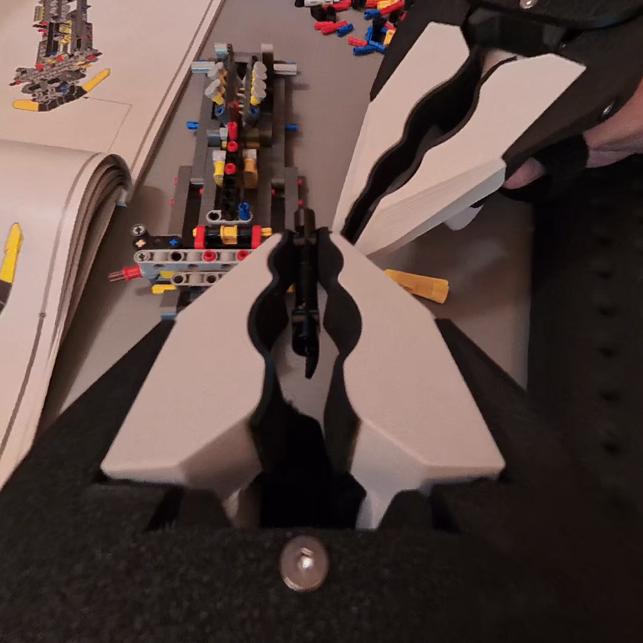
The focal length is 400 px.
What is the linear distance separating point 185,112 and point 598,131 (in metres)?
0.24

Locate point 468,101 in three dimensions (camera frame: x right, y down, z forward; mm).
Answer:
(61, -93, 161)

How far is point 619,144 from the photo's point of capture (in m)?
0.19

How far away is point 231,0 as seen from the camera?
31.4cm

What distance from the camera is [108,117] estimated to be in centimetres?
25.0

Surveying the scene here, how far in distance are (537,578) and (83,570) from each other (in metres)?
0.06

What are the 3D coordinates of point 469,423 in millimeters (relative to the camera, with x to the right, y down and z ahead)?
(26, 18, 75)

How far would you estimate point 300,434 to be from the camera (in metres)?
0.19

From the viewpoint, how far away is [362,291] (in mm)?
106

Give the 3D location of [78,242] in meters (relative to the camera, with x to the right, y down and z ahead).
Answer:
(-0.119, -0.040, 0.190)

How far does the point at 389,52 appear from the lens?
158mm

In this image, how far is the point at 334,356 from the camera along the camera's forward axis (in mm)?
206

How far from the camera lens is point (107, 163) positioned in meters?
0.21

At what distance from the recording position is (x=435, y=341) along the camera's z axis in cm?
9.2
